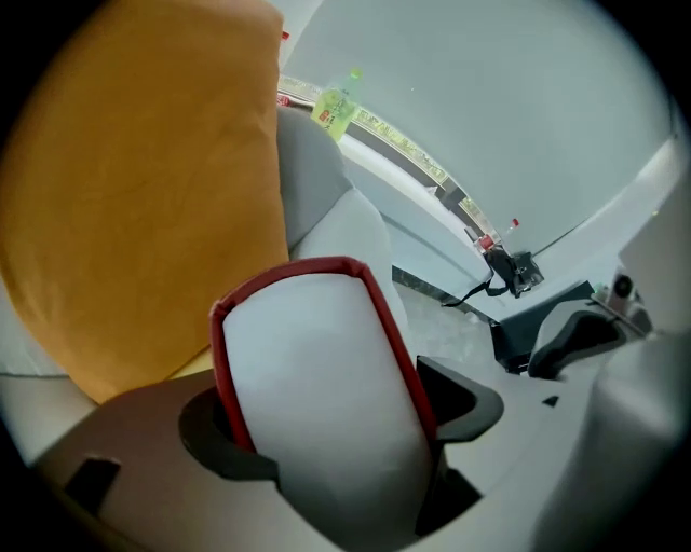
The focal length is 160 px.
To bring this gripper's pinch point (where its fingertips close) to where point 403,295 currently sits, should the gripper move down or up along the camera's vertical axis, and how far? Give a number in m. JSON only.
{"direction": "down", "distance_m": 0.047}

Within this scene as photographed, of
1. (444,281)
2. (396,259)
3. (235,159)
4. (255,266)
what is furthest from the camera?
(444,281)

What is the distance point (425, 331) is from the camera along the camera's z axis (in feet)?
2.746

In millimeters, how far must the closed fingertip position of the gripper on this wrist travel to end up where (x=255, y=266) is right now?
182

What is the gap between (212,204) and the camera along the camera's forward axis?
127mm

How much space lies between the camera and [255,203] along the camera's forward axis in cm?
17.4

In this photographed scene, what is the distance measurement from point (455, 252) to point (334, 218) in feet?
1.837

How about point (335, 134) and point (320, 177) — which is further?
point (335, 134)

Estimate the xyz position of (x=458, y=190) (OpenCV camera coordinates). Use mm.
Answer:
(503, -399, 605)

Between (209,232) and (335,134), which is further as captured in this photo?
(335,134)

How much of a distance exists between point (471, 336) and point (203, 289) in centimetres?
149.2

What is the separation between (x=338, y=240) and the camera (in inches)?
13.63

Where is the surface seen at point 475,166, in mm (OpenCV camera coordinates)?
(537, -468, 499)

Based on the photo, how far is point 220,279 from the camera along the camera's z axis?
0.543 ft

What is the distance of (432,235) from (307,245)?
1.552 ft

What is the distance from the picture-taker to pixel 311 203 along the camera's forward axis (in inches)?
12.34

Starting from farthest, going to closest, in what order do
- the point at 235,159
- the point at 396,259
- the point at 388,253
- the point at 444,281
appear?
1. the point at 444,281
2. the point at 396,259
3. the point at 388,253
4. the point at 235,159

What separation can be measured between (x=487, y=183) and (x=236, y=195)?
35.99 inches

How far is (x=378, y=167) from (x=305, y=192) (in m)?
0.315

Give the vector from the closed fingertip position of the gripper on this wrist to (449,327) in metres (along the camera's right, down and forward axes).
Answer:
(0.666, 0.275, 0.841)

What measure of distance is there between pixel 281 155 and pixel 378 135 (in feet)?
1.708

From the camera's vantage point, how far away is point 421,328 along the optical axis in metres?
0.830

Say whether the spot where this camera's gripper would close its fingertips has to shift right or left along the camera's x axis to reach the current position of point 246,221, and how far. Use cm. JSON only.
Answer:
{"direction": "left", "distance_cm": 12.9}

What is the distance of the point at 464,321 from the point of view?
3.506ft

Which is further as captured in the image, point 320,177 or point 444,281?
point 444,281

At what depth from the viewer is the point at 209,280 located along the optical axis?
6.02 inches

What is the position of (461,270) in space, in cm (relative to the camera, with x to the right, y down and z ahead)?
(56.1, -3.7, 70.8)
